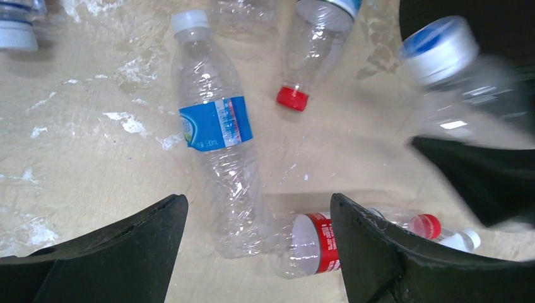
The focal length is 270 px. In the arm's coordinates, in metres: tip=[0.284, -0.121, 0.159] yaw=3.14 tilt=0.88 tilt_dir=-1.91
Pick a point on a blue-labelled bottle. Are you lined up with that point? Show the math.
Blue-labelled bottle: at (214, 123)
Going straight down, the gripper lands at: (223, 179)
Error right in the image ~ -0.008 m
Error up in the image ~ 0.047 m
Image right, in the arm's axes = (cos(yaw), sin(yaw)) = (cos(3.14), sin(3.14)) = (-1.000, 0.002)
Image up, in the arm's axes = (-sin(yaw), cos(yaw)) = (-0.002, -1.000)
Move = error right * image right + error up * image up = -0.008 * (-1.000, 0.002) + 0.047 * (-0.002, -1.000) = (0.008, -0.047) m
New position = tip + move = (0.284, -0.121) + (0.008, -0.047) = (0.292, -0.168) m
Length of the move = sqrt(0.008**2 + (-0.047)**2) = 0.048 m
Lined up (within 0.02 m)? 0.048 >= 0.02, so no
